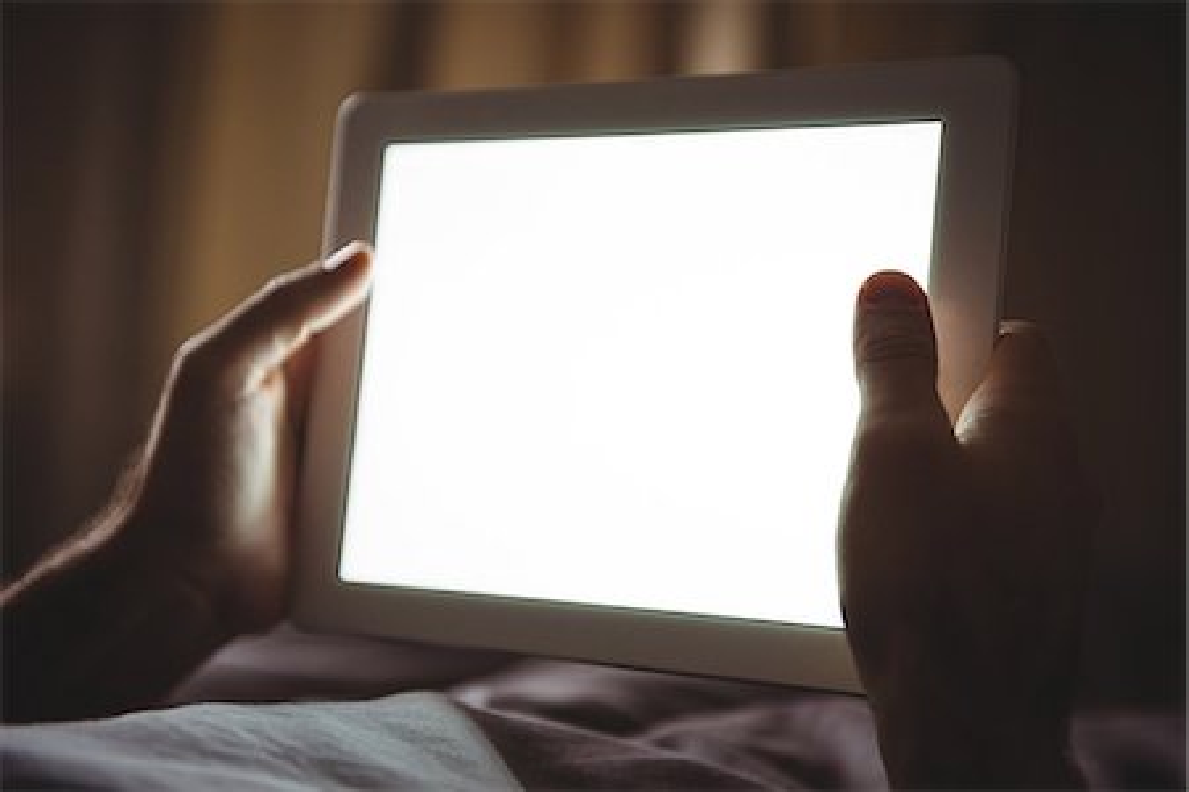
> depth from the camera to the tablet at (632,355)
The tablet at (632,355) sits about 642 mm away.
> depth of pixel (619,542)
Pixel (619,542) sits about 640 mm away.
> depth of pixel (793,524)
Pixel (793,524) sits about 618 mm away.
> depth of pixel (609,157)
Pixel (609,157) sits about 657 mm away.
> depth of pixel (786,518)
Pixel (786,518) sits about 619 mm away.
